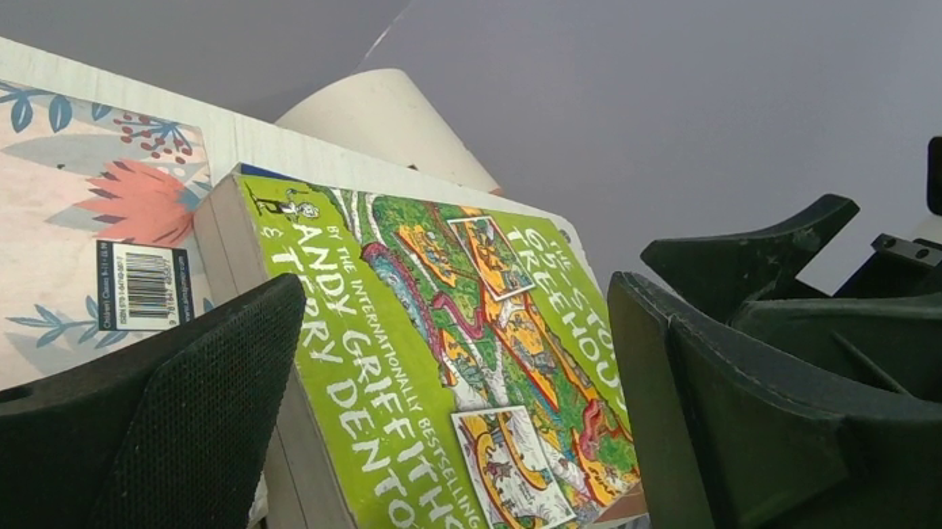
(1) How far is the fingertip position from the floral book located at (x=454, y=419)?
A) 7.6 centimeters
B) 2.2 centimeters
C) 5.0 centimeters
D) 3.3 centimeters
Solution: C
